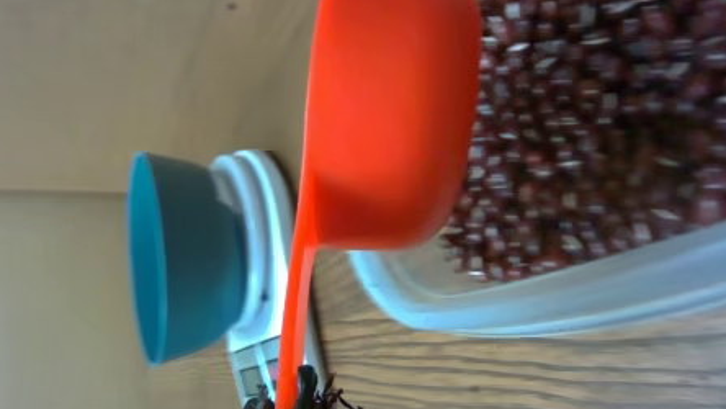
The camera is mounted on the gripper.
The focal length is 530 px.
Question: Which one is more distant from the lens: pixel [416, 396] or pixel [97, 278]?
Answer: My answer is pixel [97, 278].

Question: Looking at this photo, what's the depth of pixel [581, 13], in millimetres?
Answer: Pixel [581, 13] sits about 155 mm away.

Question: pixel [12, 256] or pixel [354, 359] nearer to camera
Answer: I'd say pixel [354, 359].

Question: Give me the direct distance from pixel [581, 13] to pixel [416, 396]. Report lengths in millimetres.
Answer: About 198 mm apart.

